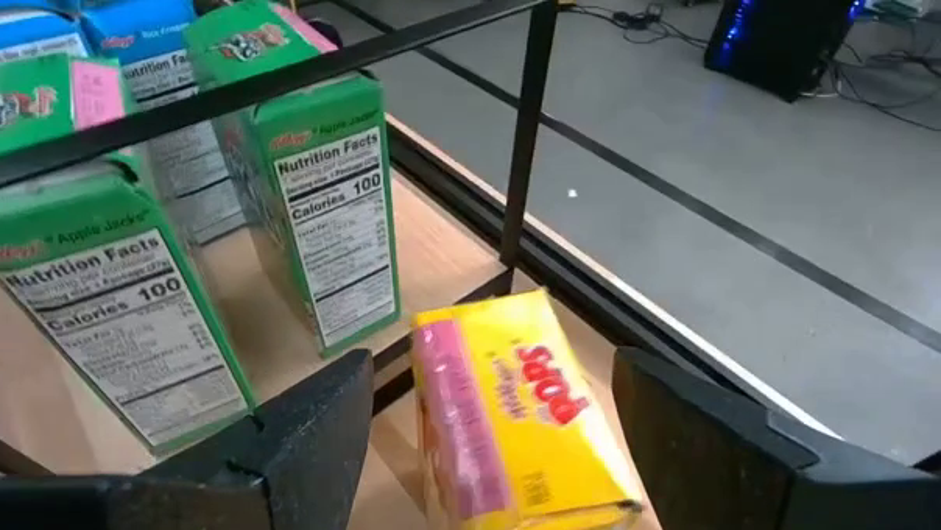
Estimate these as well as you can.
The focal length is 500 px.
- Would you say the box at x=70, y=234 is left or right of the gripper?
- Left
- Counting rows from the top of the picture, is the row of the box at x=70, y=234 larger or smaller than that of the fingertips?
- Smaller
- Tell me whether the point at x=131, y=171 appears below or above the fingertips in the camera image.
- Above
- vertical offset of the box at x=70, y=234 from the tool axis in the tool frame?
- Up by 24 millimetres
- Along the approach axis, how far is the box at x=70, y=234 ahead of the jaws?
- 20 millimetres
